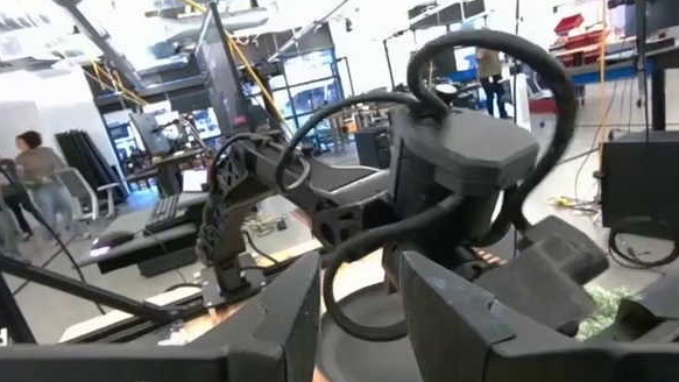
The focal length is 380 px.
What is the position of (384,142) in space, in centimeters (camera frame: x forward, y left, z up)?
(500.7, -59.5, 63.5)

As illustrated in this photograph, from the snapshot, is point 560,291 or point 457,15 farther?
point 457,15

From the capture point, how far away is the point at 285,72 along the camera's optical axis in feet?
17.936

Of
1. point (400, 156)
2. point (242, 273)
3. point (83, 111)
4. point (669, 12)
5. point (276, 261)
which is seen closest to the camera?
point (400, 156)

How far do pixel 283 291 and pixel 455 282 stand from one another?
0.037 metres

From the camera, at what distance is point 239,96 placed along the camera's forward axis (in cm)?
108.3

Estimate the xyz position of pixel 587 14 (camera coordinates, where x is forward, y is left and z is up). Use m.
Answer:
(5.089, -3.289, 2.338)

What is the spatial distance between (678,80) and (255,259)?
3461mm

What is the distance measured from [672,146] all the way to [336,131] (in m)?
4.412

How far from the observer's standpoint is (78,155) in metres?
4.555

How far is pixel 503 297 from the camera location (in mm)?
156

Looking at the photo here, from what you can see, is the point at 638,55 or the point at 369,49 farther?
the point at 369,49

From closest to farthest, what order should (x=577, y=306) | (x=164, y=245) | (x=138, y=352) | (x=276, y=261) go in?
(x=138, y=352) → (x=577, y=306) → (x=276, y=261) → (x=164, y=245)

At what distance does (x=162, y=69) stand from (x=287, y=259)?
510.4 centimetres

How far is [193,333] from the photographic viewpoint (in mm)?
654

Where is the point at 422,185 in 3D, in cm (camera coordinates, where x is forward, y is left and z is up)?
(21.3, -4.6, 0.3)

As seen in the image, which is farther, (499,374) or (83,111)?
(83,111)

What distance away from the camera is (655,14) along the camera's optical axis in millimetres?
2387

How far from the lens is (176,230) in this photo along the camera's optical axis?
1.141m

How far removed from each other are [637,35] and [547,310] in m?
3.103

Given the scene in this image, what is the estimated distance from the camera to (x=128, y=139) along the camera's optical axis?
16.185 ft

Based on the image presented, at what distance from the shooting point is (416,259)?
0.097 meters

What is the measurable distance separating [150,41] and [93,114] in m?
1.220
